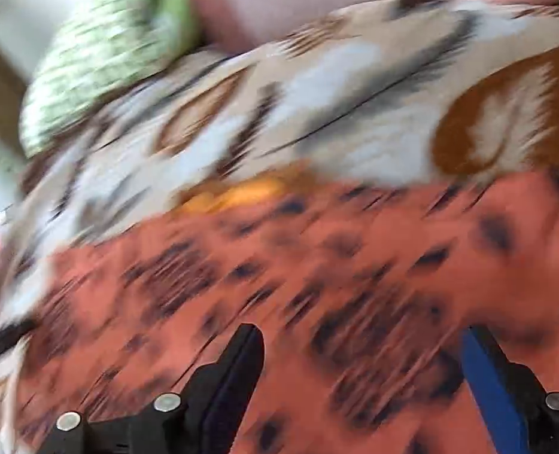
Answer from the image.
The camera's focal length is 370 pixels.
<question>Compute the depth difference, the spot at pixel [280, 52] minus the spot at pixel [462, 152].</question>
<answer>20.1 cm</answer>
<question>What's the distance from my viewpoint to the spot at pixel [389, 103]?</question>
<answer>26.8 cm</answer>
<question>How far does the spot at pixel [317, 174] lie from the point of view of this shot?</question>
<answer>25.9 cm</answer>
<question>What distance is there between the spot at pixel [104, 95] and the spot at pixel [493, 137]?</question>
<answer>56.2 cm</answer>
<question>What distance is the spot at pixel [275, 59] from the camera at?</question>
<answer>40.8 cm</answer>
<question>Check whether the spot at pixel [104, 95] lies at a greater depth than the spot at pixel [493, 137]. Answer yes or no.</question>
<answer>yes</answer>
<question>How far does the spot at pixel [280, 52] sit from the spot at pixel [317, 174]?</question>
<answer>23.2 cm</answer>
